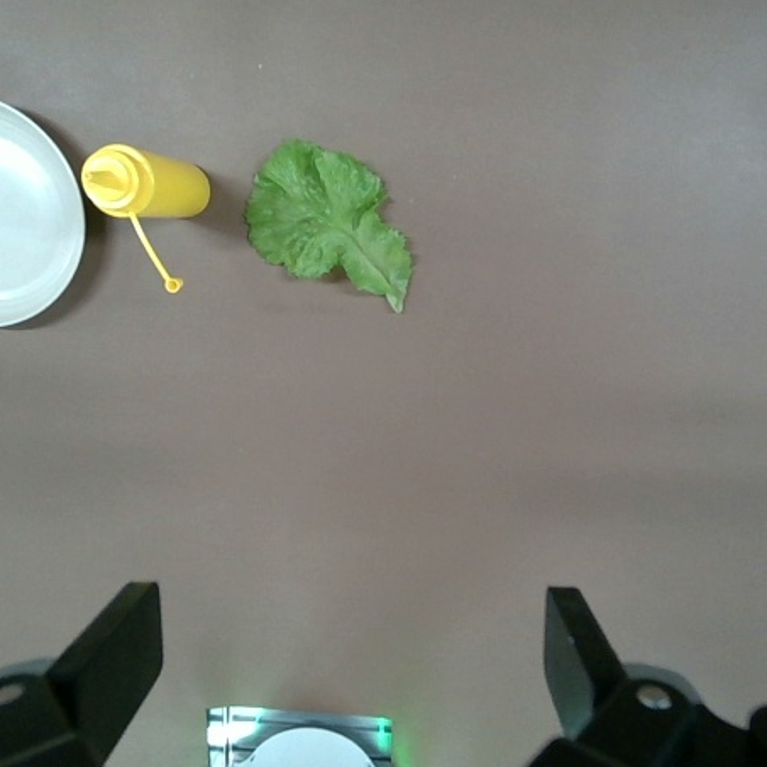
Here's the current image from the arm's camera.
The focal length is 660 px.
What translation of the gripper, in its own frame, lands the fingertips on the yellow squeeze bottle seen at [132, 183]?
16.4 centimeters left, 14.6 centimeters up, 28.7 centimeters forward
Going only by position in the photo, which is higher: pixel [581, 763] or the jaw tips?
the jaw tips
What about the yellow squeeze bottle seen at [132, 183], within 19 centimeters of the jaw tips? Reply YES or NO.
NO
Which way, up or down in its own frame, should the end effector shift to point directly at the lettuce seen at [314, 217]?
up
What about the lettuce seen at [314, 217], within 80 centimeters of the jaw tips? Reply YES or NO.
YES
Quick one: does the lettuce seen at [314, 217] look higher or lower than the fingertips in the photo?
higher
